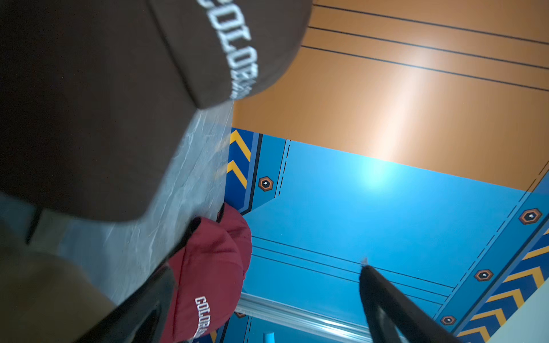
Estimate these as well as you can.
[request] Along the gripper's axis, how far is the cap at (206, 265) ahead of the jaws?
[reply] The gripper's remaining advance to be level with the cap at (206, 265) is 5.5 in.
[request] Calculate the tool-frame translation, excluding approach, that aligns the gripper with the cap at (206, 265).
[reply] The sideways and vertical offset from the gripper's axis to the cap at (206, 265) is 3.8 in left and 6.8 in down.
